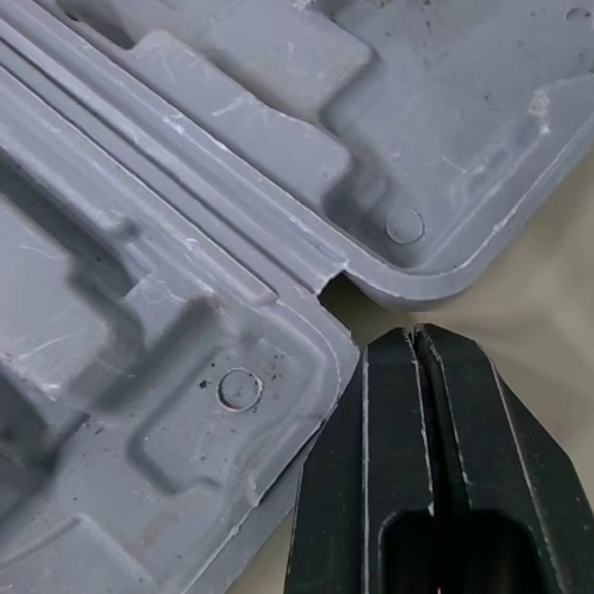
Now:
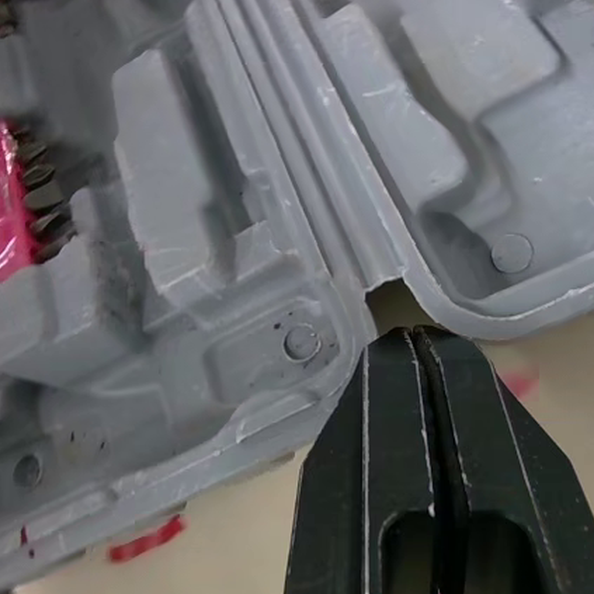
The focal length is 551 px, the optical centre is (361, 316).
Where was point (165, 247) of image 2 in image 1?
moved
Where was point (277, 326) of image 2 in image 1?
moved
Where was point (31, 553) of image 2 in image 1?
out of view
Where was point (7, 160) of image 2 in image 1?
out of view
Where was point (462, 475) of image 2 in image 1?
on the gripper
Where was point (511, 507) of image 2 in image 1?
on the gripper
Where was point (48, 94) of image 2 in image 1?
out of view
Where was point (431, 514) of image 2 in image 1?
on the gripper
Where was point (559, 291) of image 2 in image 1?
moved
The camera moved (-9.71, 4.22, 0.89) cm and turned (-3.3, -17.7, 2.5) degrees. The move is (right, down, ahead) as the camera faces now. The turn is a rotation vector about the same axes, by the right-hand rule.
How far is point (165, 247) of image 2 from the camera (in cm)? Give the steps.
Same point in image 1: it moved, so can't triangulate
Estimated depth ≈ 11.9 cm
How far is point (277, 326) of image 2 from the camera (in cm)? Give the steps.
Same point in image 1: it moved, so can't triangulate
Estimated depth ≈ 11.6 cm
